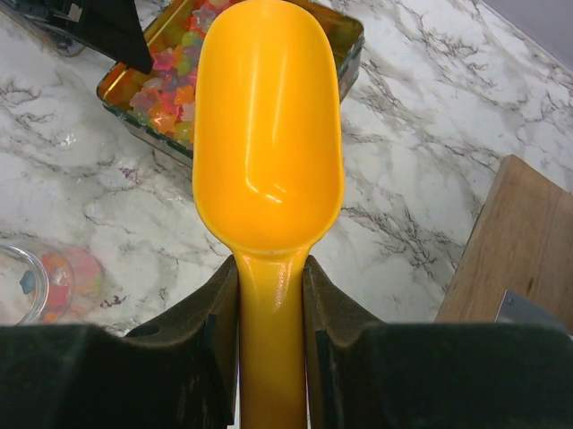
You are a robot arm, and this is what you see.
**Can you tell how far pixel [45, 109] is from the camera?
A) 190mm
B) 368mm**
B)

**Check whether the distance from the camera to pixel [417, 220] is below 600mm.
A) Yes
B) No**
A)

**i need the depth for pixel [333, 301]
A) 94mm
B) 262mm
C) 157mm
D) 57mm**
A)

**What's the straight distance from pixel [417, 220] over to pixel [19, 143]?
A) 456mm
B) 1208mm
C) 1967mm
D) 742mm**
A)

